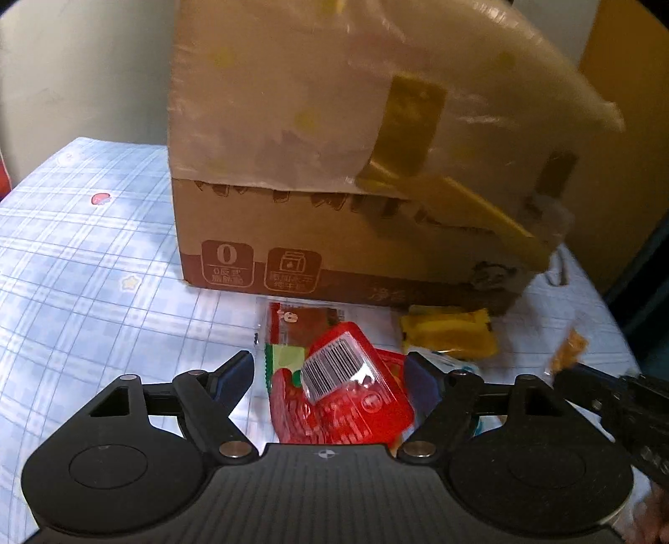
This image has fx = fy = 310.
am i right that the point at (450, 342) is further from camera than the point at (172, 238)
no
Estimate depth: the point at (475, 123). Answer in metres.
0.130
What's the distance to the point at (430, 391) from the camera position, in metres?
0.103
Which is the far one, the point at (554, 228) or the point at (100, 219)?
point at (100, 219)
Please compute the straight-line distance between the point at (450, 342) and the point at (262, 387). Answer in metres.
0.129
